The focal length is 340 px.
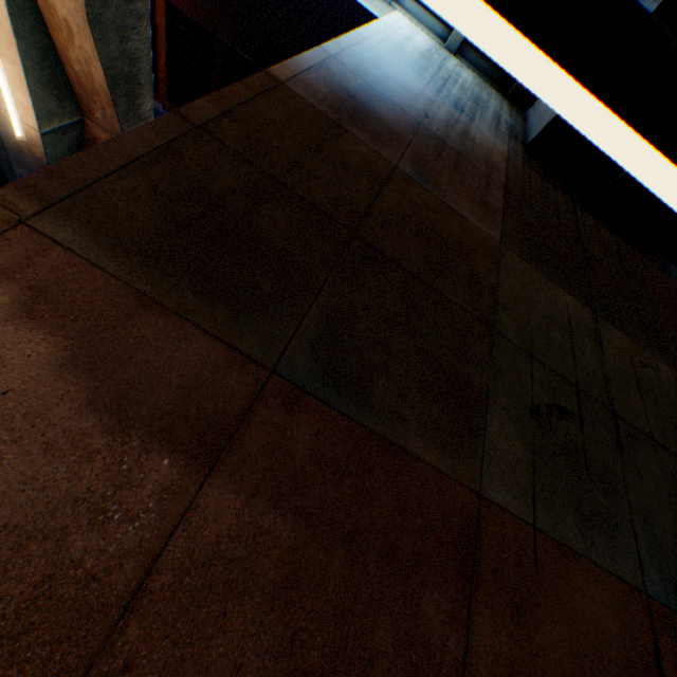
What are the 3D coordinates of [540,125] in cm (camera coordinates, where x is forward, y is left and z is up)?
(656, -390, 413)

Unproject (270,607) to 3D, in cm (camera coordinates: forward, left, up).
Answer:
(142, 29, -113)

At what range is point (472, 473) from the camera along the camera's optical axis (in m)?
2.21

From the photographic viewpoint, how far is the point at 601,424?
3.13 meters

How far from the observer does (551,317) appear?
3699 millimetres

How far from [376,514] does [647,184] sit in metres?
1.78

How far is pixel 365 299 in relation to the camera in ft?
8.41

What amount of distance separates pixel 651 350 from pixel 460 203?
3.20 meters

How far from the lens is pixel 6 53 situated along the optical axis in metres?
8.33

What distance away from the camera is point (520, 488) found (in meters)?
2.33

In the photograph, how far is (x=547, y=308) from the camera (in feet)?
12.3

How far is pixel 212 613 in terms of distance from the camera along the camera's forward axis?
1.33 metres

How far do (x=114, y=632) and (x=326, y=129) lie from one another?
13.3 feet

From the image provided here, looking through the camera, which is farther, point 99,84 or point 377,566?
point 99,84

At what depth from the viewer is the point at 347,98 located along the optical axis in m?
4.12

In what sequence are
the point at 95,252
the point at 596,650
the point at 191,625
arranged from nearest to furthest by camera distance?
the point at 191,625 < the point at 95,252 < the point at 596,650

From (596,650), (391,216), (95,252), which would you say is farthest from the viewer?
(391,216)

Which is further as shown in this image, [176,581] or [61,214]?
[61,214]

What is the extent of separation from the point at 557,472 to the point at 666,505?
135cm

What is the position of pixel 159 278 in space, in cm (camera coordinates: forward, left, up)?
(192, 101, 34)

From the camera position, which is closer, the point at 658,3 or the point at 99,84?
the point at 658,3

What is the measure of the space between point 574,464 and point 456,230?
2.50 meters

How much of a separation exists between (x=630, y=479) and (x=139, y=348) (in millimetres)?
3906
